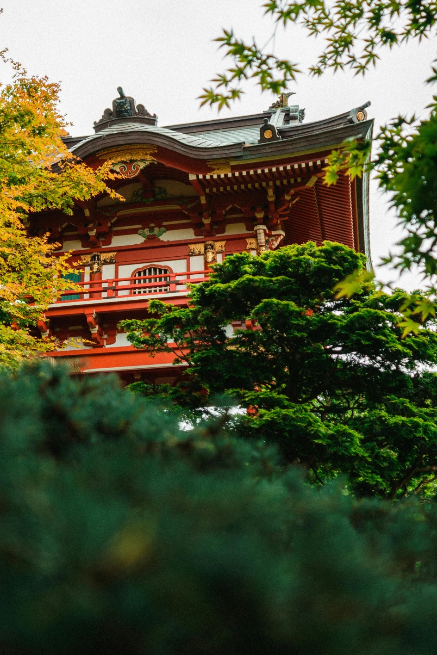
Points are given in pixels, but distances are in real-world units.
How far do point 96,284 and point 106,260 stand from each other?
2.71 feet

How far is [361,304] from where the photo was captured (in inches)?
261

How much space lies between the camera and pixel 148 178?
12.0 metres

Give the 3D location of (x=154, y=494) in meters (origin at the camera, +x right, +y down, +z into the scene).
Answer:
(-0.09, 0.24, 0.87)

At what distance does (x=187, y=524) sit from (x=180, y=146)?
10716 mm

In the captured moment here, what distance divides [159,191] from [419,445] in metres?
7.83

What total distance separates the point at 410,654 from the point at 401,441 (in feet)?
18.4

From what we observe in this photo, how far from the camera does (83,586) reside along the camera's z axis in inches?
27.4

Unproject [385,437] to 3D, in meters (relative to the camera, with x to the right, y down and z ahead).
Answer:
(1.70, 1.13, 6.16)

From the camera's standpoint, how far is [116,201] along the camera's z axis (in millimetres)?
12145

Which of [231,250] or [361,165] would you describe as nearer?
[361,165]

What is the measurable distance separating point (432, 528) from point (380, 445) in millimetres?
4819

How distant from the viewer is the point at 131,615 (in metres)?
0.70

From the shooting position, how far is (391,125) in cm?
287

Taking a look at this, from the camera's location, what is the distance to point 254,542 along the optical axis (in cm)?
82

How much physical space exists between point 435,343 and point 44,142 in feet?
16.4

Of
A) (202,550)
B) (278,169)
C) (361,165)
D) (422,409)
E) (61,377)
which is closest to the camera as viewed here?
(202,550)

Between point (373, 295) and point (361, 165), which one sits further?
point (373, 295)

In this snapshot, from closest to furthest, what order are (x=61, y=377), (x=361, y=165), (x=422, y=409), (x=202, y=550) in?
(x=202, y=550) < (x=61, y=377) < (x=361, y=165) < (x=422, y=409)

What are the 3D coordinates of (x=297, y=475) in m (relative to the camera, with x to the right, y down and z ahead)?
(0.19, 0.37, 1.49)

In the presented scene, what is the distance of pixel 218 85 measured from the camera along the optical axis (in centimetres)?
315

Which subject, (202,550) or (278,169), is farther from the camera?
(278,169)

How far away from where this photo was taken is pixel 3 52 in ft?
23.4
